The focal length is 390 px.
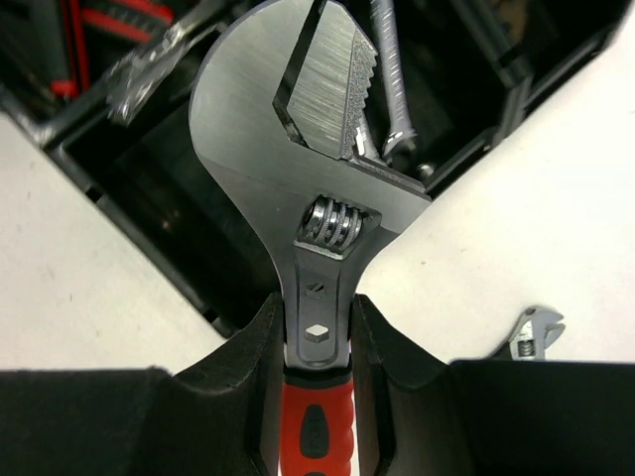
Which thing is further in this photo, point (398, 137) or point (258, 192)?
point (398, 137)

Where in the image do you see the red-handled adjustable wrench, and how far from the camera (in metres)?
[299,169], 0.107 metres

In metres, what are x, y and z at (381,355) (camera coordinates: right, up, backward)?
(0.013, -0.025, -0.085)

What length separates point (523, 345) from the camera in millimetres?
354

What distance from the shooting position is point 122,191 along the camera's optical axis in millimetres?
229

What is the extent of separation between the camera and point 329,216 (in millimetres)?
113

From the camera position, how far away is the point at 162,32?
0.626ft

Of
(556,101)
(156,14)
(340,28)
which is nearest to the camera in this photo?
(340,28)

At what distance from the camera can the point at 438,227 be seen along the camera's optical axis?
32.7 cm

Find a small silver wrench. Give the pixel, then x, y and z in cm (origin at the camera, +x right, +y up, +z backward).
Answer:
(531, 336), at (19.1, -8.8, -35.5)

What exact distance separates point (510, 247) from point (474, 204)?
0.054 meters

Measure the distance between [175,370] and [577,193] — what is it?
377mm

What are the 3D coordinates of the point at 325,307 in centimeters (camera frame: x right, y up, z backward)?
(0.1, -2.3, -13.1)

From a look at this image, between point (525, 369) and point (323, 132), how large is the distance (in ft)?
0.267

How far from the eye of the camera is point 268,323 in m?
0.107

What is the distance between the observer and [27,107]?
0.607 ft

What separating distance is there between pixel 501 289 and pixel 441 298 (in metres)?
0.060

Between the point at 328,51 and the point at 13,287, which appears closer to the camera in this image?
the point at 328,51

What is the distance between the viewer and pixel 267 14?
0.299 feet
